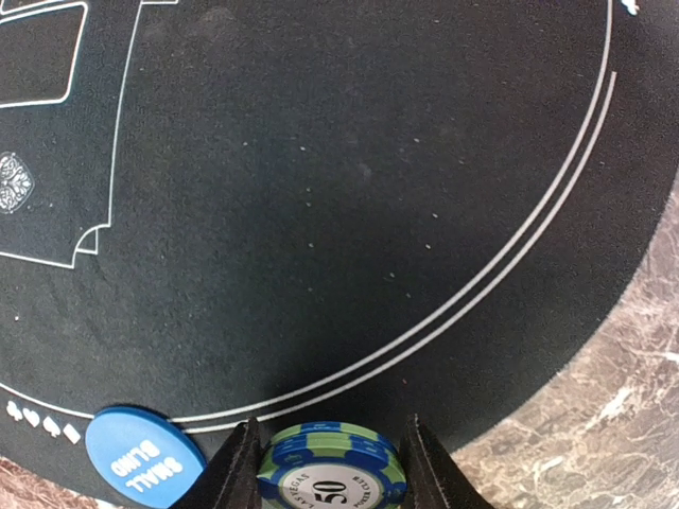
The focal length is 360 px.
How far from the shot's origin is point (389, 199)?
9.2cm

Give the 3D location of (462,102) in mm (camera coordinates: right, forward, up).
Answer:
(35, 87, 41)

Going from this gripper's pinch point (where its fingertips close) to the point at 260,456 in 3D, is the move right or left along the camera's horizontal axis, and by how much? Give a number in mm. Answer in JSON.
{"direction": "left", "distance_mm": 18}

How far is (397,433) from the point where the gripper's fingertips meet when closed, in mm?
26

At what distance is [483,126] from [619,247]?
67 millimetres

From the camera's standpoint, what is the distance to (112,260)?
3.61 inches

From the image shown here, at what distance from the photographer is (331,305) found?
0.318 ft

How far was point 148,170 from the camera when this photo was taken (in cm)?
8.7

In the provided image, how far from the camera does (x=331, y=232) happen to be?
3.66 inches

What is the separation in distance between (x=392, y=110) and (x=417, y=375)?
75 millimetres

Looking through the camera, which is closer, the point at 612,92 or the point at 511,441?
the point at 612,92

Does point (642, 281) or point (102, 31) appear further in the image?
point (642, 281)

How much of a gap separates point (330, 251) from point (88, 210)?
71mm

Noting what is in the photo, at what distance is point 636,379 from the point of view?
11.2 centimetres

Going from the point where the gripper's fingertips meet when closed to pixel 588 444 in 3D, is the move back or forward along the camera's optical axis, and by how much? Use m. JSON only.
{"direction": "forward", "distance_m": 0.025}

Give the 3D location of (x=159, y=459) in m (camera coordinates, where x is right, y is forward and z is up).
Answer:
(-0.058, 0.101, -0.070)

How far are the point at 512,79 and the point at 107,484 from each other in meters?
0.204

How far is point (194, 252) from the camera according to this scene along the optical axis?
9.2 centimetres

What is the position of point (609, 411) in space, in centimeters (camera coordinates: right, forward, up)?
(12.1, 11.5, -6.8)

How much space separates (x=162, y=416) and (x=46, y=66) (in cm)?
11.9

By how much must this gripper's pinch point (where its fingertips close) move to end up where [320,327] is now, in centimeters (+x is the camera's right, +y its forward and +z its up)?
(-0.3, 0.4, 3.2)

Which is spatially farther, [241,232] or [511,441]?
[511,441]

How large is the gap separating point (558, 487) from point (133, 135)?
217 mm

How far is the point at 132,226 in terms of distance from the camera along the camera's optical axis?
90mm

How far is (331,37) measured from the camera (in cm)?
8.3
